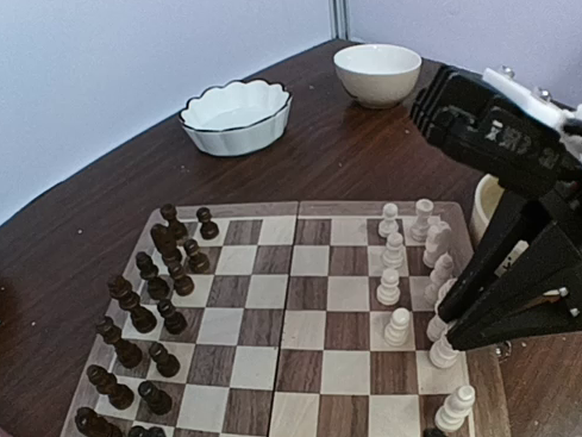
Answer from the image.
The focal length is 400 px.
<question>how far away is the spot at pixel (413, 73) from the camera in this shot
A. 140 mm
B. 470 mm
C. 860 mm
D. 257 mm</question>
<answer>B</answer>
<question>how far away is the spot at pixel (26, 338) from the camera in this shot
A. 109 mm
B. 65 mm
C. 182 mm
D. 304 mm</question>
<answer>D</answer>
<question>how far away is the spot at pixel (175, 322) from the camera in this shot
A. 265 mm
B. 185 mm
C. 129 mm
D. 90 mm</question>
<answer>A</answer>
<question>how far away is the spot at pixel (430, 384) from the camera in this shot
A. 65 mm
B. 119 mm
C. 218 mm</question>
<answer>C</answer>
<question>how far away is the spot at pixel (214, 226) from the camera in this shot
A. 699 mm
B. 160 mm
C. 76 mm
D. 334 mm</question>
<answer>D</answer>
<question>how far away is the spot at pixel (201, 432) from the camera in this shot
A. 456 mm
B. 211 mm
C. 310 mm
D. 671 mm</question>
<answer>B</answer>
